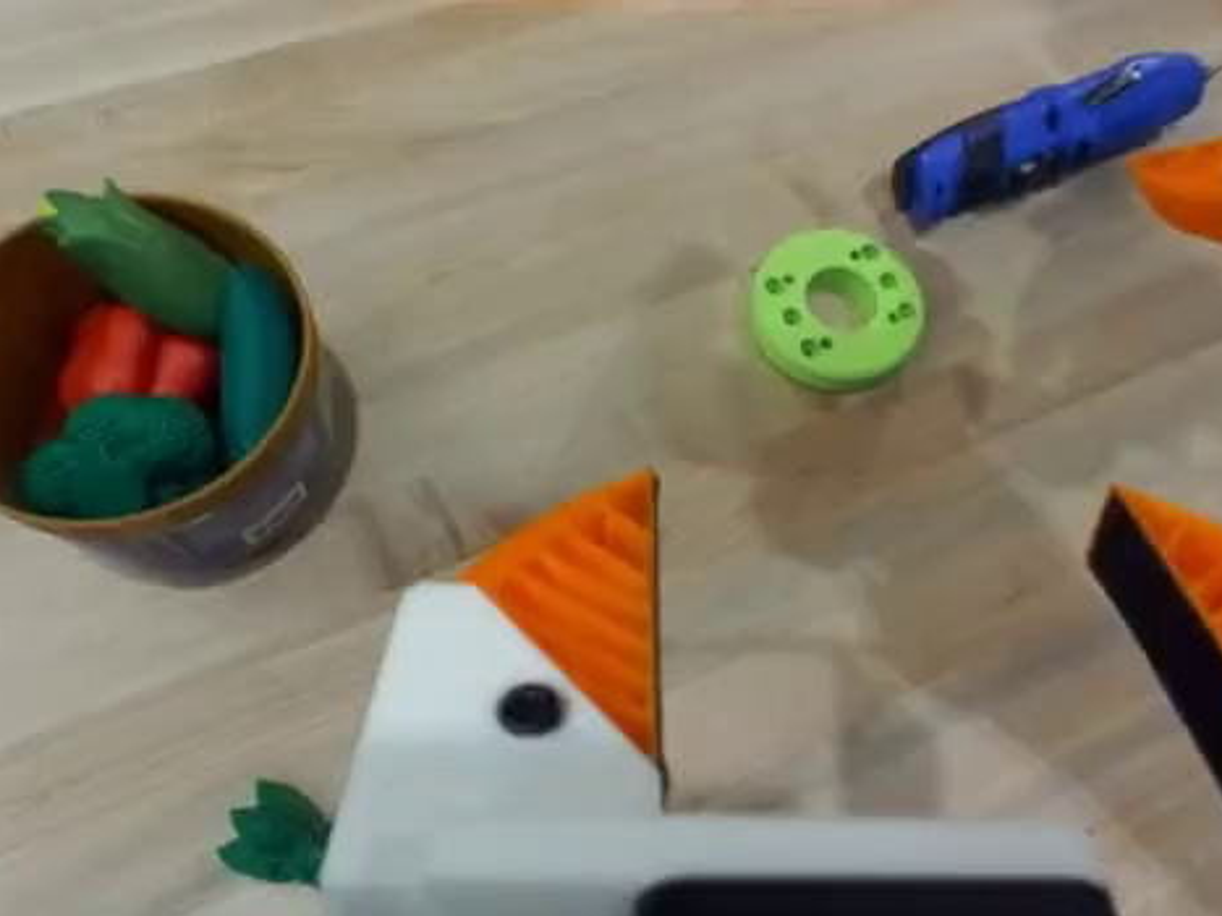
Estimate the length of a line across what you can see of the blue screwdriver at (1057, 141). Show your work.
Actual span ≈ 4.9 cm
Endpoints: (1036, 91), (1071, 173)
Apparent span = √((1071 − 1036)² + (173 − 91)²) = 89 px
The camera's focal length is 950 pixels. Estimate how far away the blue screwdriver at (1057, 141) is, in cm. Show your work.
Distance from the camera = focal length × actual span / apparent span = 950 × 4.9 / 89 = 52.3 cm
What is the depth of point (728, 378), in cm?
48.5
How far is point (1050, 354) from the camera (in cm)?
51.0
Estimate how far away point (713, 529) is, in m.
0.454
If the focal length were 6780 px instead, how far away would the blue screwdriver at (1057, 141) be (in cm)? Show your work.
Distance from the camera = focal length × actual span / apparent span = 6780 × 4.9 / 89 = 373.3 cm
